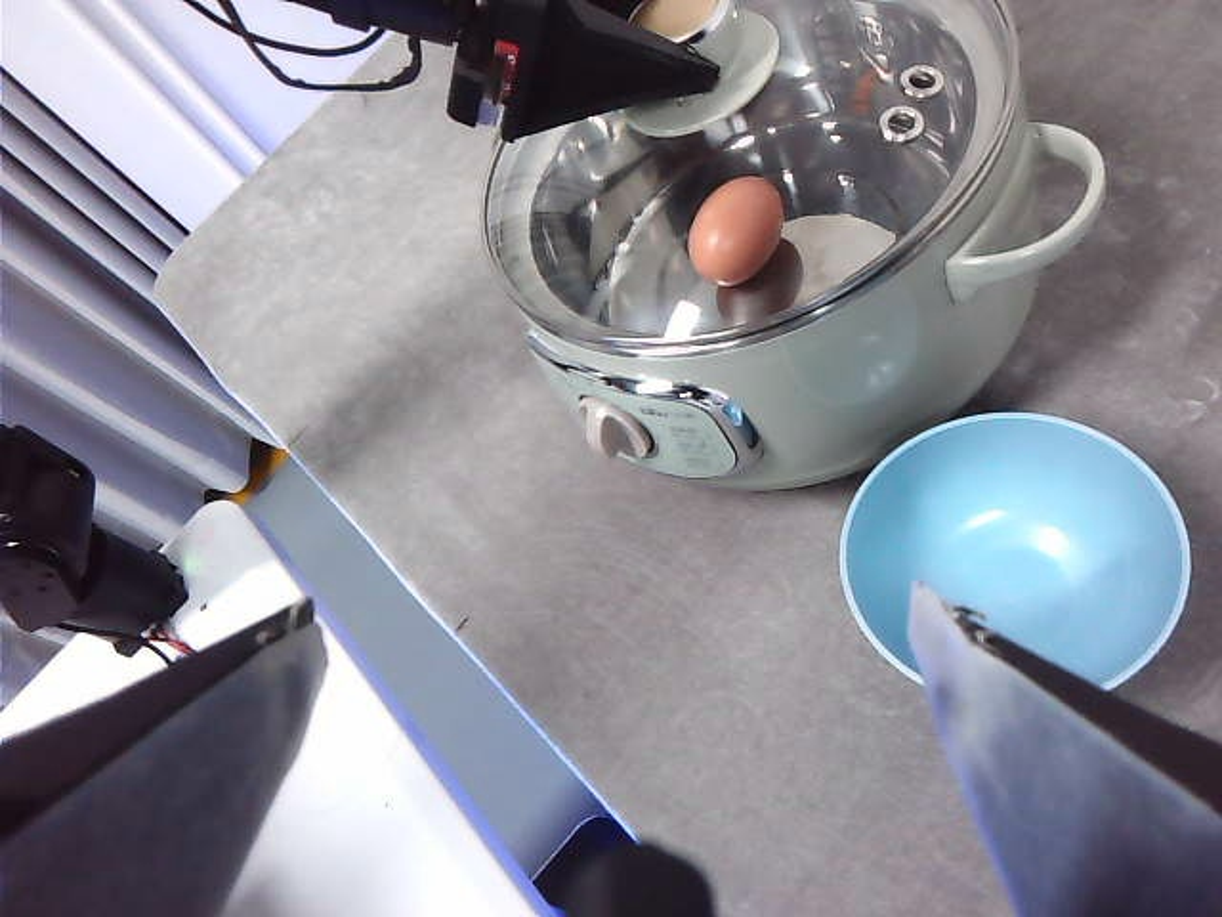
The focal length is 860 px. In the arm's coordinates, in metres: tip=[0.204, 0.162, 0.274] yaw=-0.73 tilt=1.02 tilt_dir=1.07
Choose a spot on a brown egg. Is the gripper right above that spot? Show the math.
Brown egg: pixel (736, 232)
Spot straight below the gripper: (854, 886)
Gap right in the image ≈ -0.005 m
Gap up in the image ≈ 0.274 m
Image right, in the arm's axes = (cos(yaw), sin(yaw)) = (cos(-0.73), sin(-0.73)) = (0.745, -0.667)
Image up, in the arm's axes = (-sin(yaw), cos(yaw)) = (0.667, 0.745)
Move = gap right · image right + gap up · image up = -0.005 · (0.745, -0.667) + 0.274 · (0.667, 0.745) = (0.179, 0.207) m
New position = tip + move = (0.204, 0.162) + (0.179, 0.207) = (0.383, 0.369) m
Length of the move = √(0.179² + 0.207²) = 0.274 m
Lined up (within 0.02 m)? 0.274 ≥ 0.02, so no
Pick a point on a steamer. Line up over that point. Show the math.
Steamer: pixel (800, 375)
Spot straight below the gripper: (854, 886)
Gap right in the image ≈ 0.019 m, after correcting for the viewing angle (in raw pixels, the point is left of the landing spot)
Gap up in the image ≈ 0.162 m
Image right, in the arm's axes = (cos(yaw), sin(yaw)) = (cos(-0.73), sin(-0.73)) = (0.745, -0.667)
Image up, in the arm's axes = (-sin(yaw), cos(yaw)) = (0.667, 0.745)
Move = gap right · image right + gap up · image up = 0.019 · (0.745, -0.667) + 0.162 · (0.667, 0.745) = (0.122, 0.108) m
New position = tip + move = (0.204, 0.162) + (0.122, 0.108) = (0.326, 0.270) m
Length of the move = √(0.122² + 0.108²) = 0.163 m
Lined up already (within 0.02 m)? 0.163 ≥ 0.02, so no
